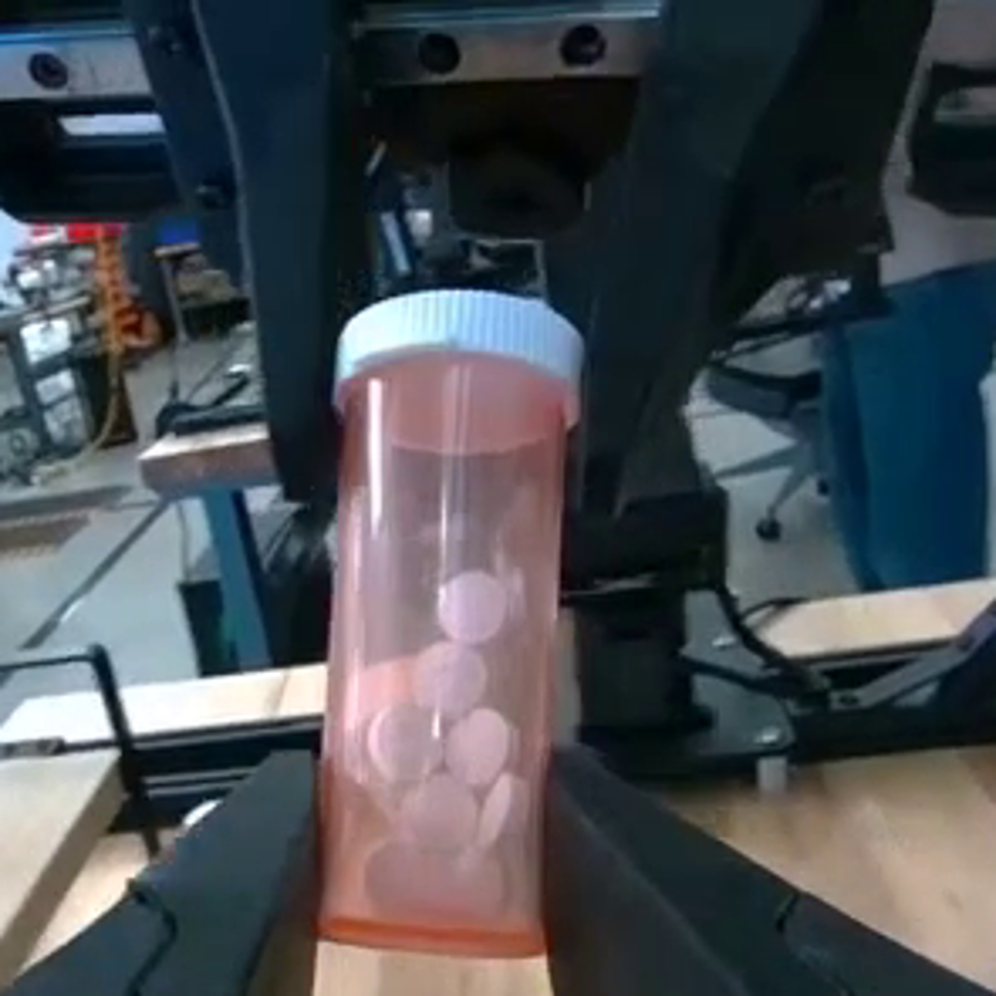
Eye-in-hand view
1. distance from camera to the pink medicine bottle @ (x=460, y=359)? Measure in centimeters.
10.8
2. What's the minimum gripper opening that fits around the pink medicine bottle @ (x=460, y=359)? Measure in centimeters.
2.2
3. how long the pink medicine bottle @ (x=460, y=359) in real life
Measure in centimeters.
6.3
